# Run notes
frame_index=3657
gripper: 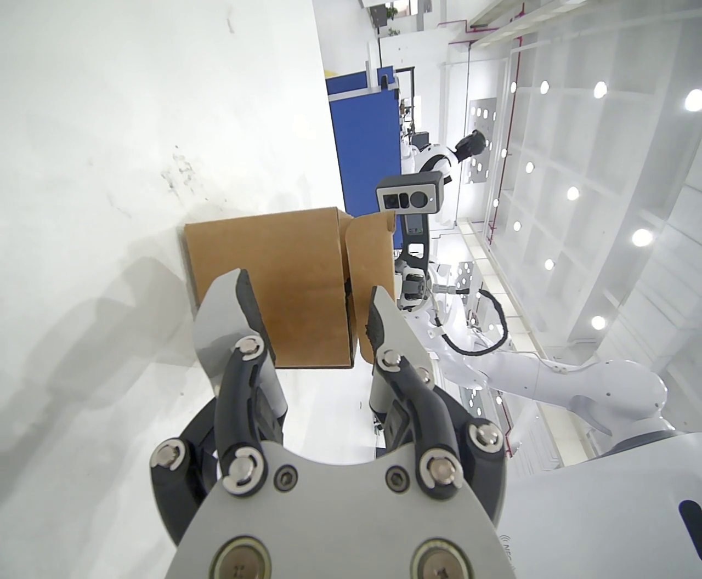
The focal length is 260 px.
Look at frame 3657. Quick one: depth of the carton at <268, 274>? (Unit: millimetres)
around 134 mm
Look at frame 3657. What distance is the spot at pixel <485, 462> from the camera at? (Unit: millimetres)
around 66 mm
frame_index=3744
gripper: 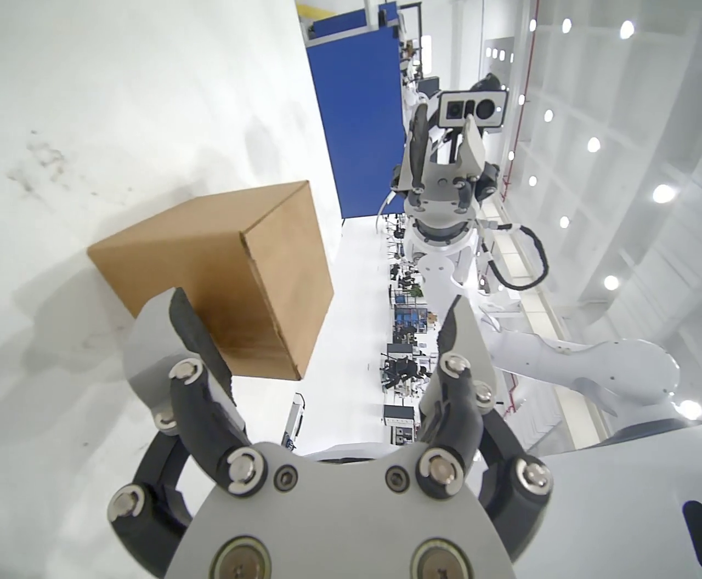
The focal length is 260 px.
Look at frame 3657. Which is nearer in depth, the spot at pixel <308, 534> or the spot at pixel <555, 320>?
the spot at pixel <308, 534>
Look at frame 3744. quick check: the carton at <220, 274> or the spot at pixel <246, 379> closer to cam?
the carton at <220, 274>
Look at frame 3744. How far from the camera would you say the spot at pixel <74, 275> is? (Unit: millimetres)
around 105 mm
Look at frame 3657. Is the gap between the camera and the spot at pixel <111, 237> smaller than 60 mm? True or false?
false
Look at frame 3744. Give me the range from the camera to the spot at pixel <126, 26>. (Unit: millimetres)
around 120 mm
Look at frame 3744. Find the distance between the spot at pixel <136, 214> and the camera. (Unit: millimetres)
around 132 mm
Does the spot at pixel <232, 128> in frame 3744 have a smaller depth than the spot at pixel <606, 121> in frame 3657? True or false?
true
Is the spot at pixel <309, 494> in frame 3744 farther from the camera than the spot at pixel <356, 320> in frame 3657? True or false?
false
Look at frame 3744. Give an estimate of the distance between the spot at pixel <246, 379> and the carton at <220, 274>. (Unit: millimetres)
around 142 mm
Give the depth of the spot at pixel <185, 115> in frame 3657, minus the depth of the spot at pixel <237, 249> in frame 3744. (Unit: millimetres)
40 mm
